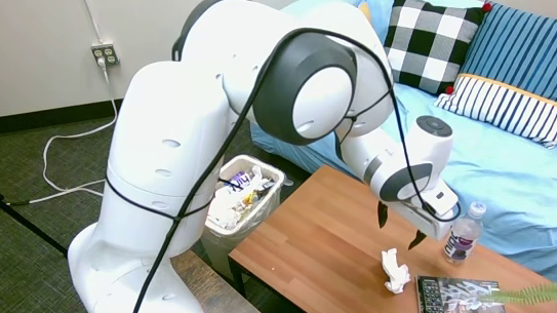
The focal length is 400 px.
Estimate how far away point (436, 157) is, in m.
0.712
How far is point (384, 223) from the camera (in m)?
0.970
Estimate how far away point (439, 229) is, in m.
0.804
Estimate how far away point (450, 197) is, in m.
0.792
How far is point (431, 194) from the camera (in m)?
0.786
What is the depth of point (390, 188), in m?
0.691
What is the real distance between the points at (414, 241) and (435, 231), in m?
0.090
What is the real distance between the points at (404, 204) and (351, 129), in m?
0.389
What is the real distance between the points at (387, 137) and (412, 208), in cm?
19.2
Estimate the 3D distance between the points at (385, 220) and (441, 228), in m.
0.179
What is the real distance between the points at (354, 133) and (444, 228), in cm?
37.9
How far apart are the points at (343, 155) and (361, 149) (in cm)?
4.6
